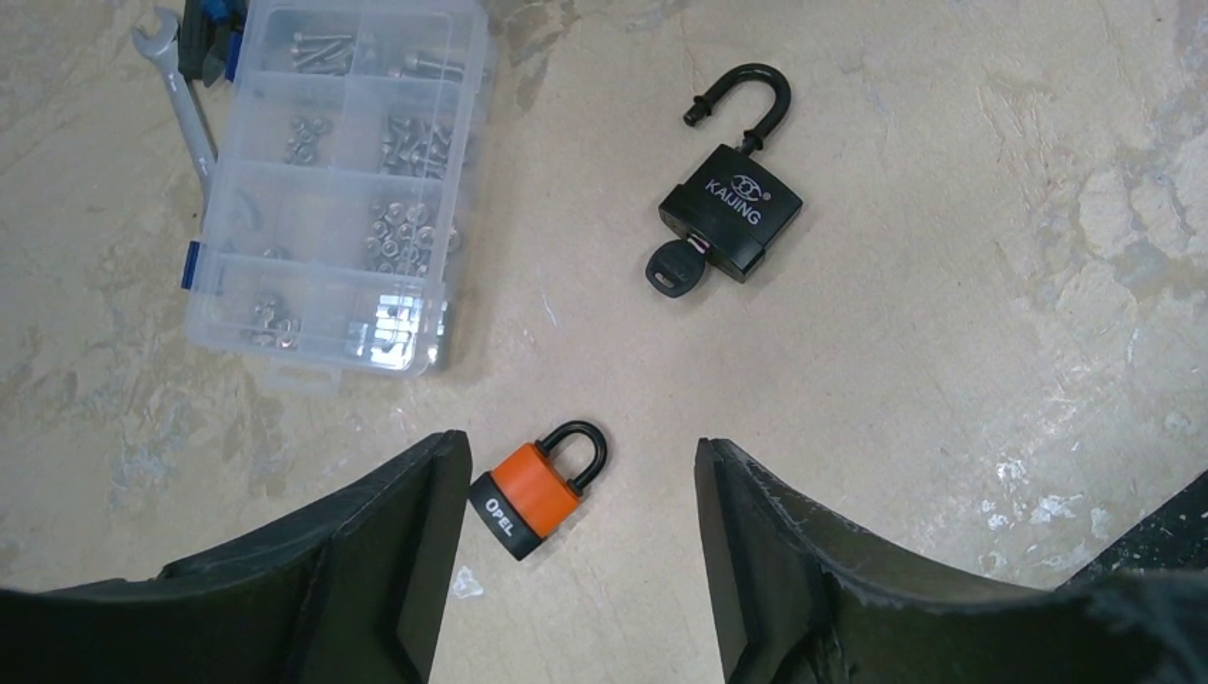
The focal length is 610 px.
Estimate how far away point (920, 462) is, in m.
0.298
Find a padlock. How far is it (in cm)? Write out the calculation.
Position in the image: (522, 498)
Edges: (488, 527), (603, 436)
Apparent size = √((603 − 488)² + (527 − 436)²) = 147 px
True size ≈ 7.2 cm
Distance = focal length × true size ÷ apparent size = 610 × 7.2 ÷ 147 = 29.9 cm
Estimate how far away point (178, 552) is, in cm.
35.2
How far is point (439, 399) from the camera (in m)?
0.338
